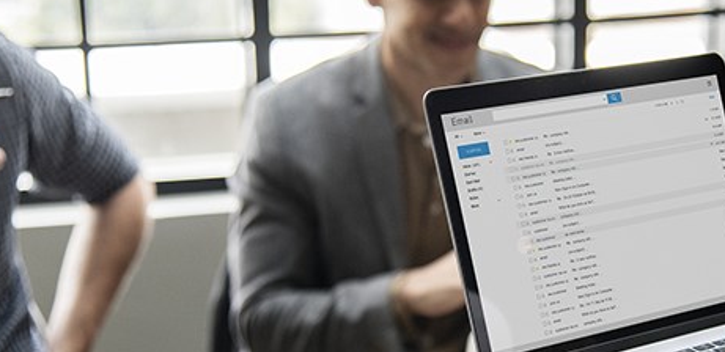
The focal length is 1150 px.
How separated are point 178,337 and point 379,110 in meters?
1.15

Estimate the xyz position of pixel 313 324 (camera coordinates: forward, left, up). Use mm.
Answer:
(1766, 74, -226)

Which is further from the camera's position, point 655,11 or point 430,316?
point 655,11

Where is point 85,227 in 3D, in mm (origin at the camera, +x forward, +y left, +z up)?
(2022, 478, -88)

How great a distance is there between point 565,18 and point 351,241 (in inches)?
55.0

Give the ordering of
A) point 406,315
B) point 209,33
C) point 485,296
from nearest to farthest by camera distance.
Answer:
point 485,296 < point 406,315 < point 209,33

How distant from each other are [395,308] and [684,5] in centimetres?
180

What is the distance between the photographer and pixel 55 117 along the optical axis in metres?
1.88

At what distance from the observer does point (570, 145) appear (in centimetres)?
105

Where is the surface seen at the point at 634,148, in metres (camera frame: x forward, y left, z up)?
(1.09, -0.26, 0.03)

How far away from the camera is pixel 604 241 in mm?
1055

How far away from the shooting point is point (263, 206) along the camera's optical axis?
1860 mm

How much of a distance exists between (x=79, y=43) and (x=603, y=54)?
139 centimetres

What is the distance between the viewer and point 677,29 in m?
3.19

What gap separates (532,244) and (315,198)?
90 cm

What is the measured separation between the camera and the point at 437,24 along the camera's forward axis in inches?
75.7

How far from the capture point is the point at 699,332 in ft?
3.61

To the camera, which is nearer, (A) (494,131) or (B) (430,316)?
(A) (494,131)

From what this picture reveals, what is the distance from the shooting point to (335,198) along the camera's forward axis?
1.88m

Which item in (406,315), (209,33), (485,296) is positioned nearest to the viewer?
(485,296)

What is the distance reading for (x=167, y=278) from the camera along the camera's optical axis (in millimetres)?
2821

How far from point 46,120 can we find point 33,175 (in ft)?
0.39
